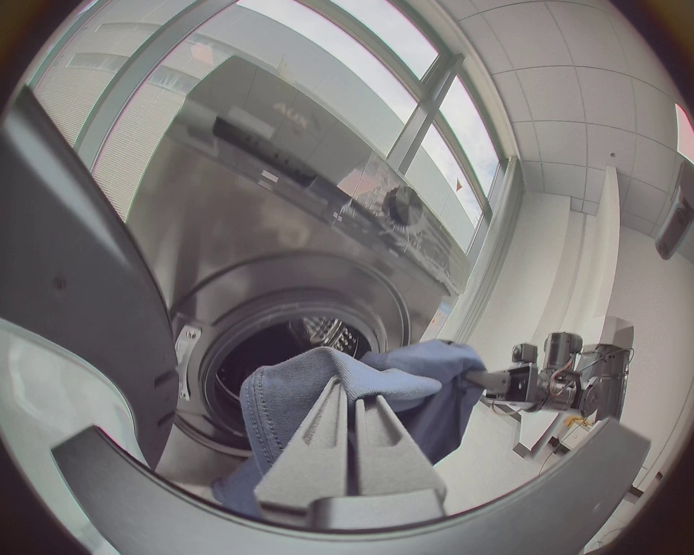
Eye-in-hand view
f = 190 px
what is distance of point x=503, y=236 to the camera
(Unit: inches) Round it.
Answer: That's 68 in.
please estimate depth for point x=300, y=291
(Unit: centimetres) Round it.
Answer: 23 cm from the camera.
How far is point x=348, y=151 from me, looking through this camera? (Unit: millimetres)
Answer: About 193 mm.
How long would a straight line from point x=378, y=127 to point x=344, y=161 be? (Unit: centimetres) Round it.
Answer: About 112 cm, straight-line.
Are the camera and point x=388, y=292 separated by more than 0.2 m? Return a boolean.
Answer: True
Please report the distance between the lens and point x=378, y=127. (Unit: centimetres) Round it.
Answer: About 96 cm.
